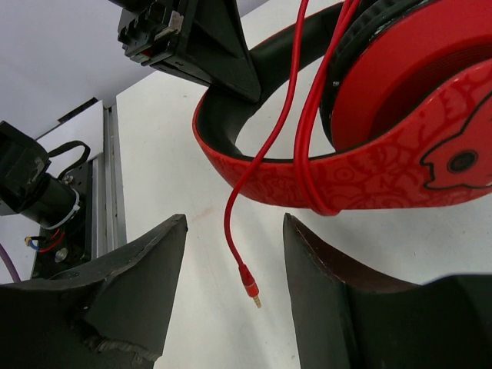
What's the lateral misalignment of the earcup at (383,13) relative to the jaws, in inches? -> 2.2 in to the right to line up with the earcup at (383,13).
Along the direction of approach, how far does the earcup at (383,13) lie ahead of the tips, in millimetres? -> The earcup at (383,13) is 38 mm ahead.
